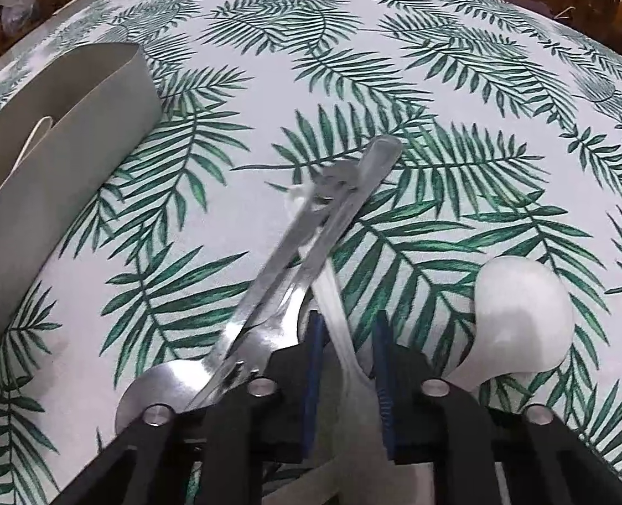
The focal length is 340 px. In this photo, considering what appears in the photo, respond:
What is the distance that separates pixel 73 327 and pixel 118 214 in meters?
0.07

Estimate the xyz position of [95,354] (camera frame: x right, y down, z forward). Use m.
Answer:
(-0.099, 0.047, 0.128)

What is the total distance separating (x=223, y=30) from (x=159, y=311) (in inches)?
11.40

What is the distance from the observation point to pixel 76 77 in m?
0.21

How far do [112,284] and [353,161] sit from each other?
5.46 inches

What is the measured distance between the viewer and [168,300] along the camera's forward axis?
14.1 centimetres

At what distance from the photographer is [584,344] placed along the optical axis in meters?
0.12

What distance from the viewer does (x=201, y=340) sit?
0.13 meters

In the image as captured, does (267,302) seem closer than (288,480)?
No

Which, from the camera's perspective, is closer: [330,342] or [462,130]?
[330,342]

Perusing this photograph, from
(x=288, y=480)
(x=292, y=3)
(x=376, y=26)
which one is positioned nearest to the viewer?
(x=288, y=480)

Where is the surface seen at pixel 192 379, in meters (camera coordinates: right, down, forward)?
(-0.046, 0.048, 0.119)

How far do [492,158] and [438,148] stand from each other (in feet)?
0.11

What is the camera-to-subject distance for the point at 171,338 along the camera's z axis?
0.433ft

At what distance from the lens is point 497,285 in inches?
5.08

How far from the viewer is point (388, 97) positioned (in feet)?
0.68

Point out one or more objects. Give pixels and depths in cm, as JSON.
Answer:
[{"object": "steel spoon", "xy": [166, 397], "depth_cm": 11.5}, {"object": "white ceramic spoon", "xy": [521, 315], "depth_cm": 12.0}, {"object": "steel fork", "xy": [326, 220], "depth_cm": 15.6}, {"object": "white plastic spoon", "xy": [382, 474], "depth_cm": 9.7}]

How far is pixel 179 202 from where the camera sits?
16.8 centimetres
